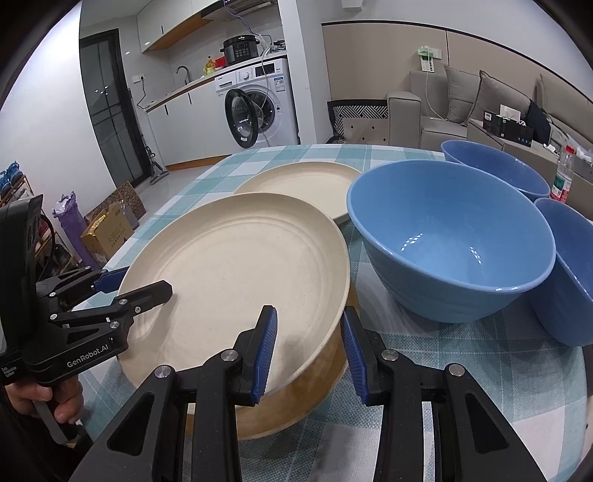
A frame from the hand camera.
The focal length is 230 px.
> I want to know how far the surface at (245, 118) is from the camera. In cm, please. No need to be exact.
144
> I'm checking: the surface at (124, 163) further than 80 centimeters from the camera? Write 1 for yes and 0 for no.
1
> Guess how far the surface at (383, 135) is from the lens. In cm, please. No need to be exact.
174
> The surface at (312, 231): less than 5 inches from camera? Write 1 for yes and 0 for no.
0
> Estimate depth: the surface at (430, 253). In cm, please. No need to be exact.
20
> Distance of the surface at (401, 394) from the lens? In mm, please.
56
